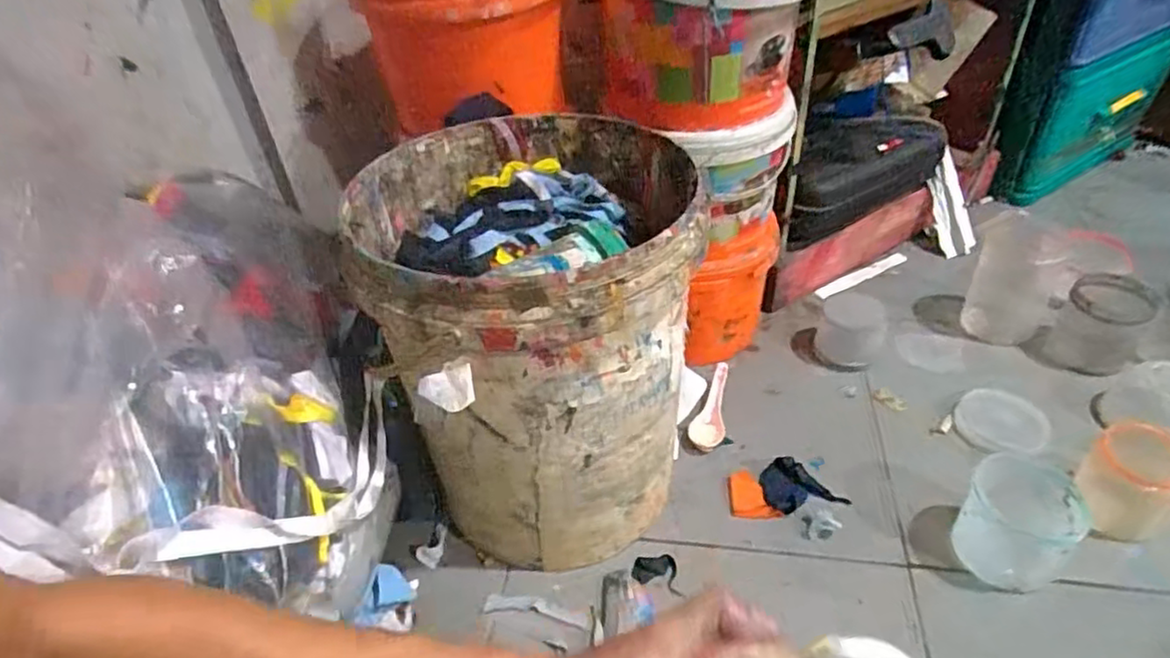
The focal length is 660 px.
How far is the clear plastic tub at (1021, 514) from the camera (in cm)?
64.5
